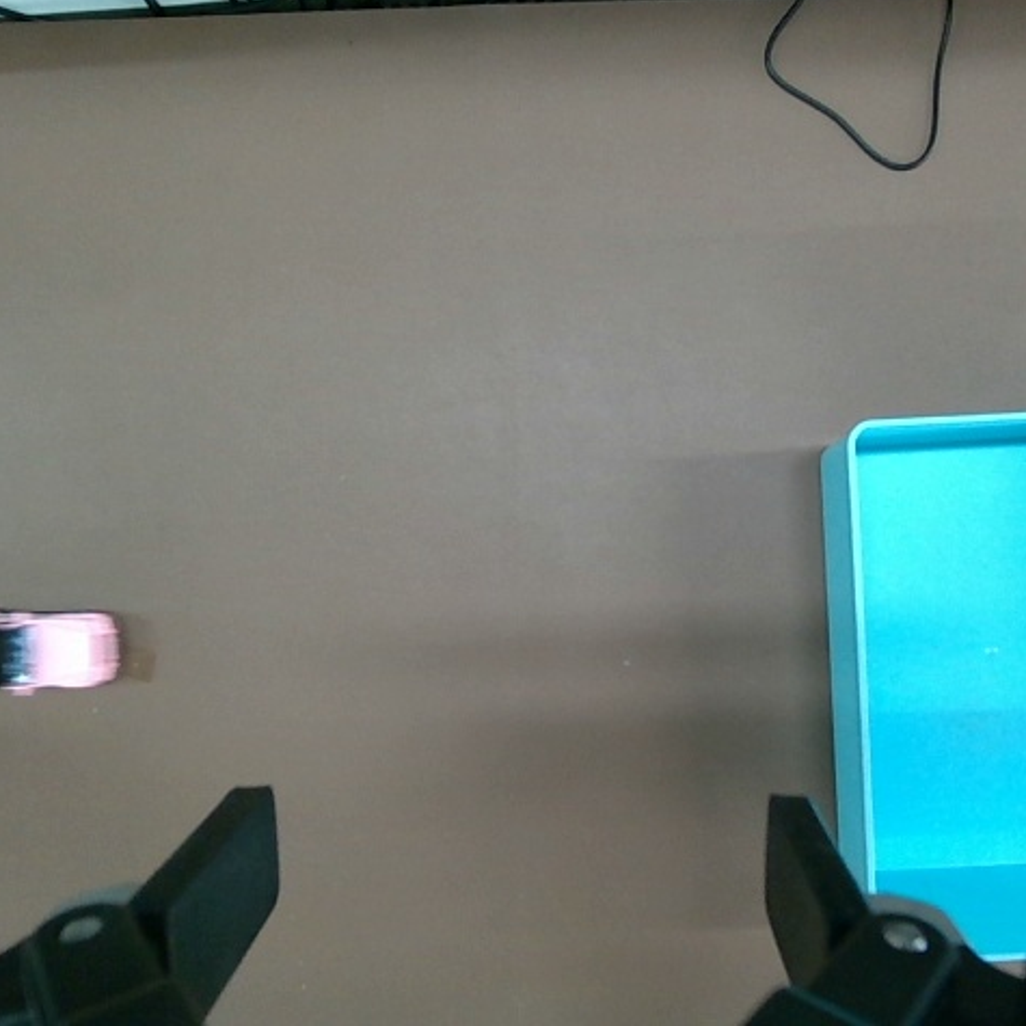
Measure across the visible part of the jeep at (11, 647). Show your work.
True size ≈ 5.4 cm
Endpoints: (11, 692), (12, 612)
Apparent size = √((12 - 11)² + (692 - 612)²) = 80 px
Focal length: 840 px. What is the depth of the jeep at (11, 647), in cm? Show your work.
Depth = focal length × true size / apparent size = 840 × 5.4 / 80 = 56.7 cm
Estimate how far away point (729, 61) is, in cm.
57.7
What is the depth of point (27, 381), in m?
0.595
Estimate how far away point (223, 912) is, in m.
0.127
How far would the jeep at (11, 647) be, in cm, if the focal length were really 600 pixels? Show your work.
Depth = focal length × true size / apparent size = 600 × 5.4 / 80 = 40.5 cm
